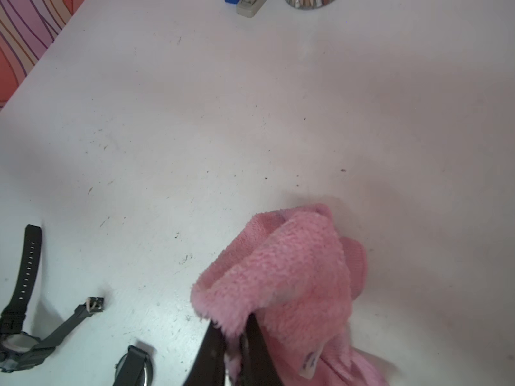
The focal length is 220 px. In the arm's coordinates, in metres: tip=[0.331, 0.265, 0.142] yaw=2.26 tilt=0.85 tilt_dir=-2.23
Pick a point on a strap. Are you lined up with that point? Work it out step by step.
Strap: pixel (13, 315)
Where the gripper would land, going straight down: (237, 316)
Offset right in the image ≈ -0.297 m
Offset up in the image ≈ -0.026 m
Image right, in the arm's axes = (cos(yaw), sin(yaw)) = (cos(2.26), sin(2.26)) = (-0.636, 0.772)
Image up, in the arm's axes = (-sin(yaw), cos(yaw)) = (-0.772, -0.636)
Move = offset right × image right + offset up × image up = -0.297 × (-0.636, 0.772) + (-0.026) × (-0.772, -0.636) = (0.209, -0.213) m
Goal = tip + move = (0.331, 0.265) + (0.209, -0.213) = (0.540, 0.052) m
Length of the move = √(0.209² + (-0.213)²) = 0.298 m
Lined up (within 0.02 m)? 0.298 ≥ 0.02, so no
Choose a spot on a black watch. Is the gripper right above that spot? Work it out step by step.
Black watch: pixel (15, 351)
Where the gripper would land, going straight down: (237, 316)
Offset right in the image ≈ -0.269 m
Offset up in the image ≈ -0.057 m
Image right, in the arm's axes = (cos(yaw), sin(yaw)) = (cos(2.26), sin(2.26)) = (-0.636, 0.772)
Image up, in the arm's axes = (-sin(yaw), cos(yaw)) = (-0.772, -0.636)
Move = offset right × image right + offset up × image up = -0.269 × (-0.636, 0.772) + (-0.057) × (-0.772, -0.636) = (0.215, -0.171) m
Goal = tip + move = (0.331, 0.265) + (0.215, -0.171) = (0.546, 0.094) m
Length of the move = √(0.215² + (-0.171)²) = 0.275 m
Lined up (within 0.02 m)? 0.275 ≥ 0.02, so no
